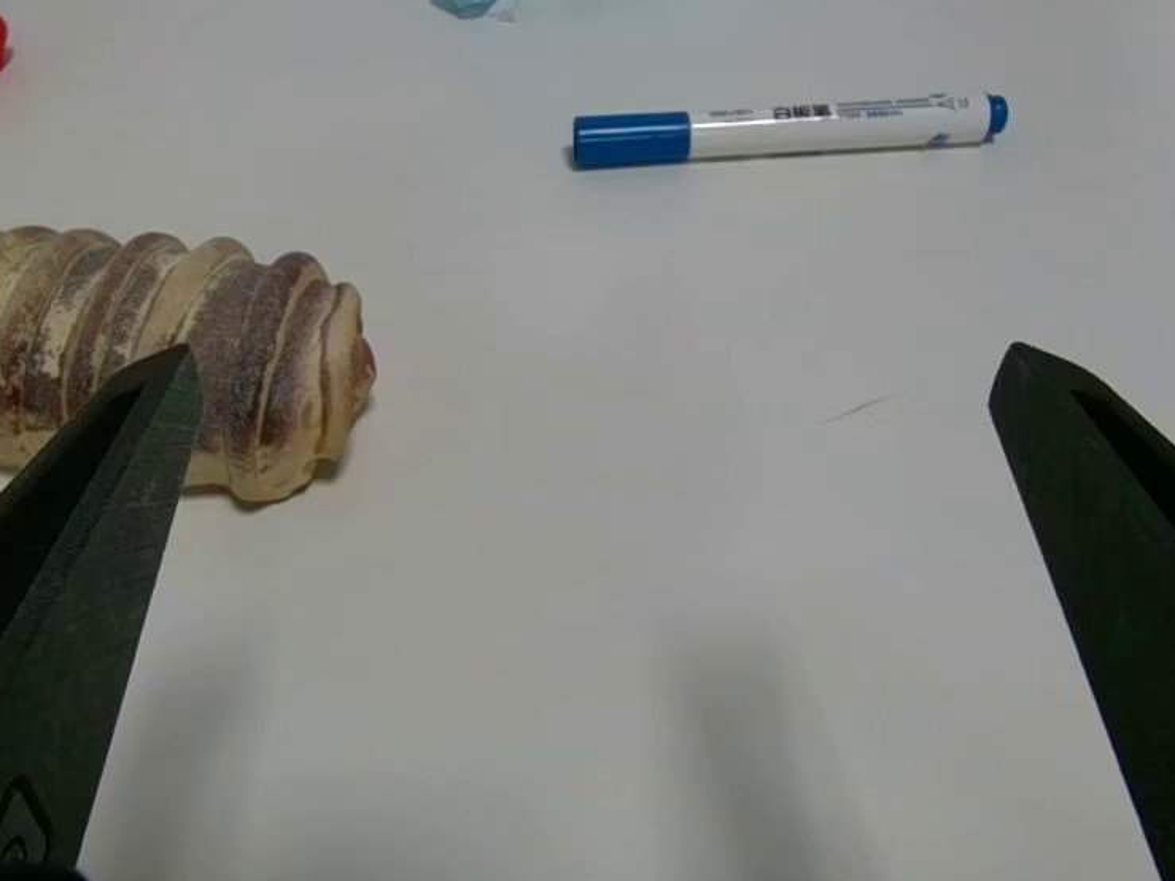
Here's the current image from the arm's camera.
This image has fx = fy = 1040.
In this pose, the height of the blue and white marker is 1.5 centimeters.
